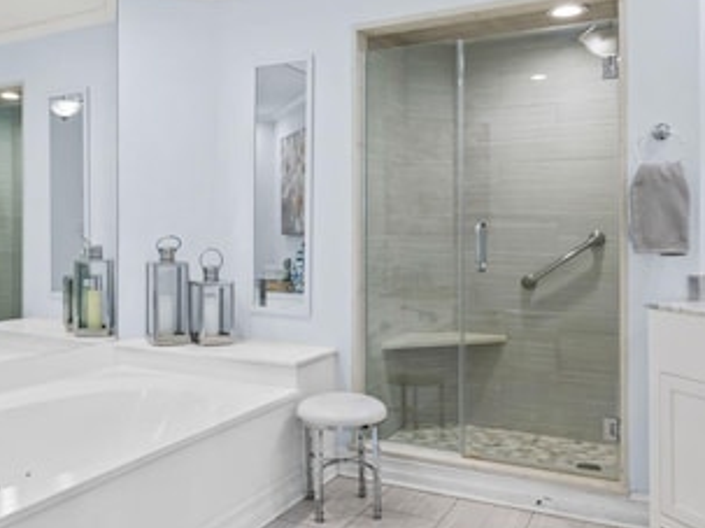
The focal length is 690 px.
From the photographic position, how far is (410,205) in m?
3.73

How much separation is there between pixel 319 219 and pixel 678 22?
1705 millimetres

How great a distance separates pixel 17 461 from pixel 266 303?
142cm

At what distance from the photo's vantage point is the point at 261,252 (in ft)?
11.8

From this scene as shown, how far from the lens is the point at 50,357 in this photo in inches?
125

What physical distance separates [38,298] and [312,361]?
133 cm

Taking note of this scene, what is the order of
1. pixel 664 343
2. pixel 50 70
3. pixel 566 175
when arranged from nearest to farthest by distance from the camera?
pixel 664 343 → pixel 50 70 → pixel 566 175

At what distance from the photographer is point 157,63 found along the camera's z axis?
11.5ft

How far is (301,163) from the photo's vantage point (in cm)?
351

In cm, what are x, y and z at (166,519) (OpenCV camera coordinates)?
(-63, 85, 227)

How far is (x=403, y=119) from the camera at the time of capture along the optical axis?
3.68m

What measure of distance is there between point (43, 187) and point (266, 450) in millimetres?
1595

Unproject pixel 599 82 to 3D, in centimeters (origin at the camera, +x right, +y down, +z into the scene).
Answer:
(124, -93, 371)

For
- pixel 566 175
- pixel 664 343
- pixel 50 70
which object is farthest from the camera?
pixel 566 175

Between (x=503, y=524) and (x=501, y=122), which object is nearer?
(x=503, y=524)

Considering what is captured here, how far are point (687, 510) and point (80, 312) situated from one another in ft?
8.75

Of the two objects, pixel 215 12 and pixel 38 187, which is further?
pixel 215 12

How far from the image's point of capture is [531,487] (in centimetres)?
310

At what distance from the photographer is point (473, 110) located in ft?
12.6

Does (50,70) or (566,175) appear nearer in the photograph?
(50,70)

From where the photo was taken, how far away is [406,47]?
11.8 feet

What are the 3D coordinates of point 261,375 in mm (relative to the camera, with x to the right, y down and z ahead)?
(-425, 510, 3155)

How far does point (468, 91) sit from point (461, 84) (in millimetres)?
109
